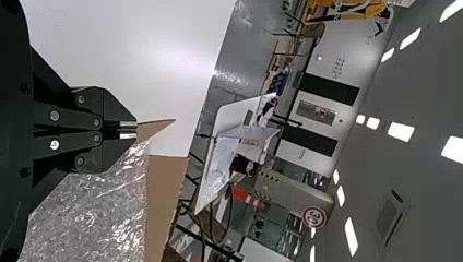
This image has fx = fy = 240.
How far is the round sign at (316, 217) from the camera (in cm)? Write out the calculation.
Physical size ~ 43.3 cm
Edges: (303, 217), (325, 217)
Apparent size = 325 - 303 = 22 px
Distance = focal length * physical size / apparent size = 240 * 43.3 / 22 = 472.4 cm
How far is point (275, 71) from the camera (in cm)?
479.3
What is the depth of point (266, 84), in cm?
458.3
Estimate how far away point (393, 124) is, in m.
4.995
